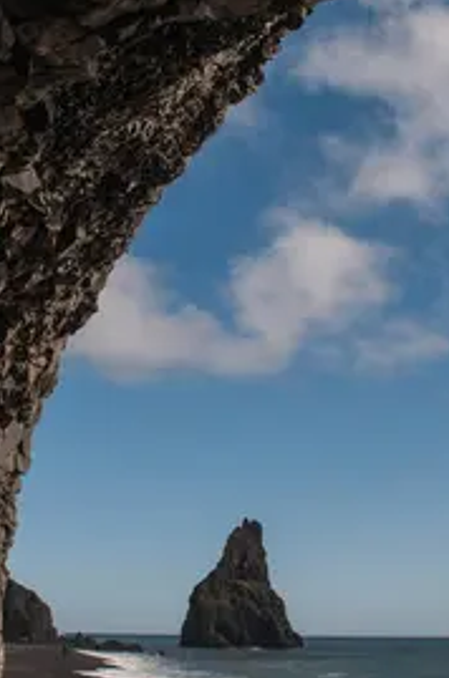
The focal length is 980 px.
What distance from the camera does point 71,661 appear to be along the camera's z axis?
75313mm

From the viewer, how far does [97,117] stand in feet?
51.3

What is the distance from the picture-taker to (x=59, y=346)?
21.8 metres

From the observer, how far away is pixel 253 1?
11.5 meters

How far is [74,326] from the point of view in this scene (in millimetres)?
21985

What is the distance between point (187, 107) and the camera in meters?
17.7

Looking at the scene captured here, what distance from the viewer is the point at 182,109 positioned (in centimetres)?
1760

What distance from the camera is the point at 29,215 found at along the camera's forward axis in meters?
17.2
